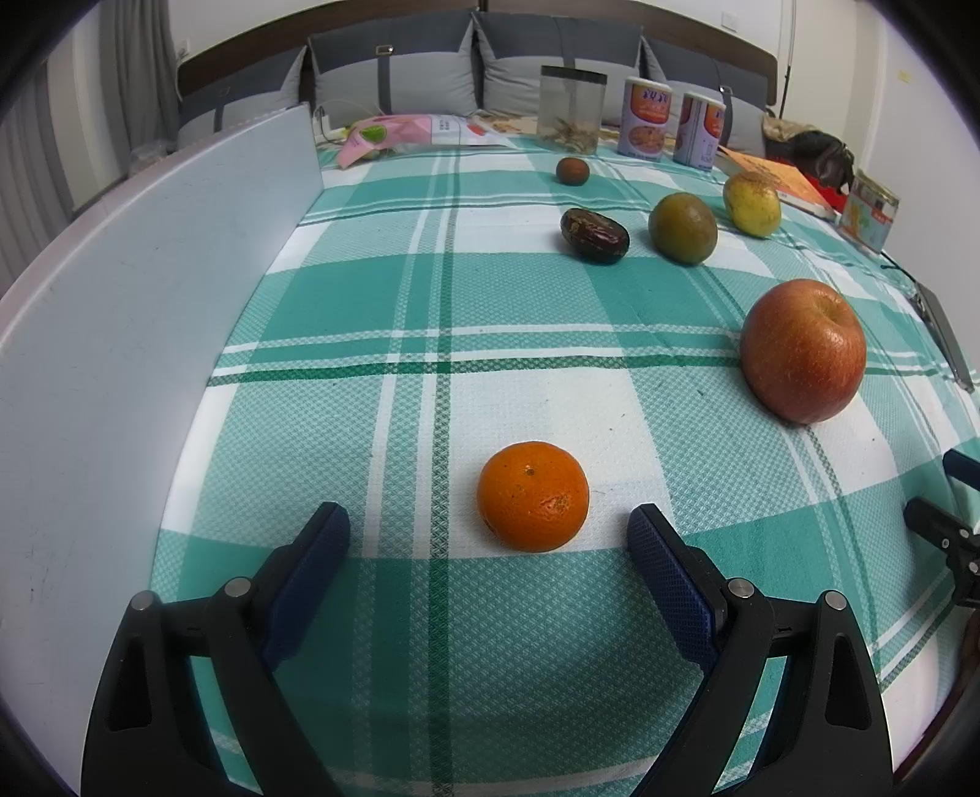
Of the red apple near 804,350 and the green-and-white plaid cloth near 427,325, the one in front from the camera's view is the red apple.
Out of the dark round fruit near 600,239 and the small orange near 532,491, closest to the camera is the small orange.
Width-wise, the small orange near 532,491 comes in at 3.1 centimetres.
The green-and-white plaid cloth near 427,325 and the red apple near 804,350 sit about 16.9 centimetres from each other.
